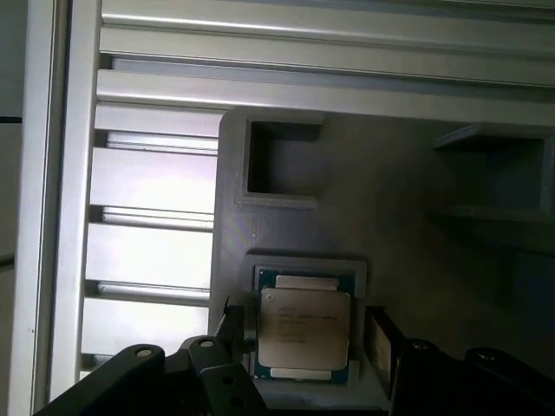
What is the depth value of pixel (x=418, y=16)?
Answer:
about 6.9 inches
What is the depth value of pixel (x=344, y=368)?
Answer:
about 6.4 inches
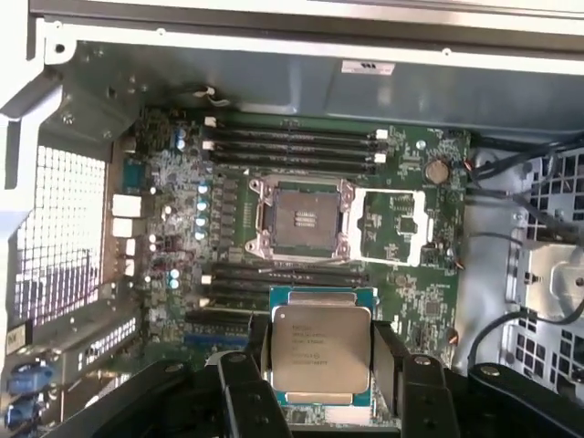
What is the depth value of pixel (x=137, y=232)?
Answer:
about 12.1 inches
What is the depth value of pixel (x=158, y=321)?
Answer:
about 13.0 inches
